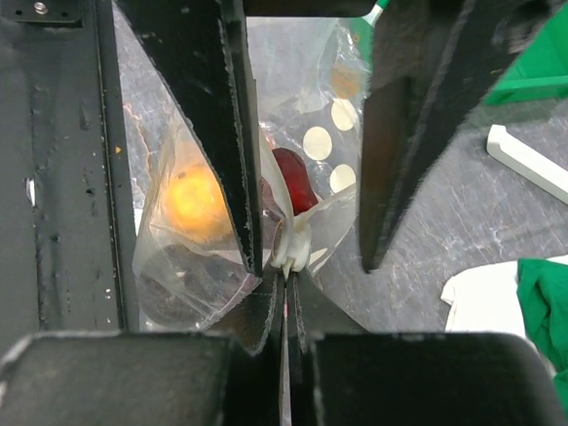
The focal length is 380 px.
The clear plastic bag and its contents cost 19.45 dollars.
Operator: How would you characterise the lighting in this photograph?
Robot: The scene is lit brightly enough for the main objects to be seen clearly.
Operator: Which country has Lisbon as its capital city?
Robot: Portugal
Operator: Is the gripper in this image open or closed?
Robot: The jaws at the lower centre appear to be closed together at the gathered part of the bag.
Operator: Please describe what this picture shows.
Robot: Black gripper parts are positioned around a clear plastic bag holding an orange-yellow round item and a dark red item, above a grey surface with green and white objects to the right.
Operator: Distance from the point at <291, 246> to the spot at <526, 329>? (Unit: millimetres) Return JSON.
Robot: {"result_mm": 406}
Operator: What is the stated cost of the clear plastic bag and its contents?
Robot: 19.45 dollars
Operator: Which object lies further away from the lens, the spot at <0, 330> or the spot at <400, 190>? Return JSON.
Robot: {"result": "spot at <0, 330>"}
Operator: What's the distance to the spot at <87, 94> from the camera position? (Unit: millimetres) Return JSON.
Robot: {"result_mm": 383}
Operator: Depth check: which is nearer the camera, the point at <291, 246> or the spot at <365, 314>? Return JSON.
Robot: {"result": "point at <291, 246>"}
